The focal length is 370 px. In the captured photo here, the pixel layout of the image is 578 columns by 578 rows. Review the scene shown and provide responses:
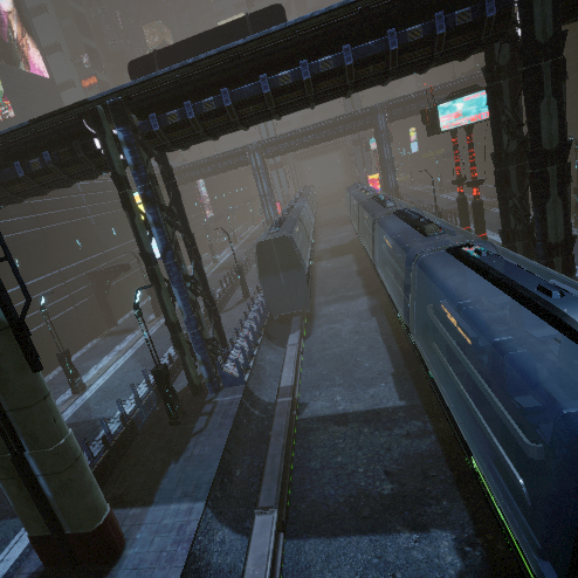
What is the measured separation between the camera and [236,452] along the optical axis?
1292 centimetres

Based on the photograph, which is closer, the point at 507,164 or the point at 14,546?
the point at 14,546

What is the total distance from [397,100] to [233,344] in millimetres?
32579

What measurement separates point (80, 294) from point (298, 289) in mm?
17420

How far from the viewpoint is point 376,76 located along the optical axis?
1248 cm

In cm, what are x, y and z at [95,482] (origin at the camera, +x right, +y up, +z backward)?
(-491, -489, -911)

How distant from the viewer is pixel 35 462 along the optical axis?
8.28 metres

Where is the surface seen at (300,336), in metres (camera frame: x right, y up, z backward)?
(0.53, -2.59, -20.68)

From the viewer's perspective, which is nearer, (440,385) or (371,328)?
(440,385)

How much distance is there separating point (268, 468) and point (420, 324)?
6584 mm

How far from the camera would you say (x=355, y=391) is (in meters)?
15.8

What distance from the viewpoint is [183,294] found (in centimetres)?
1471

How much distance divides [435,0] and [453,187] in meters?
47.3

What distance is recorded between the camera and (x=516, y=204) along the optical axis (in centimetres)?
1397

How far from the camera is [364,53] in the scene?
38.3 ft

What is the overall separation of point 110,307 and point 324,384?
2099cm

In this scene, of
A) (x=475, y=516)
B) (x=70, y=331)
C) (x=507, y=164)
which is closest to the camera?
(x=475, y=516)

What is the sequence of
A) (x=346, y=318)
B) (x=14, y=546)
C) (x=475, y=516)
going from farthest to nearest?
(x=346, y=318)
(x=14, y=546)
(x=475, y=516)

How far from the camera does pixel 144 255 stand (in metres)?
14.2

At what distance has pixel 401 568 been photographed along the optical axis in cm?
890

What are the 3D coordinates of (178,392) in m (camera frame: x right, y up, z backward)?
(-5.15, -4.77, -16.93)

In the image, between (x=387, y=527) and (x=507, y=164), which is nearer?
(x=387, y=527)

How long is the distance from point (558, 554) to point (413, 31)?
12.9 metres
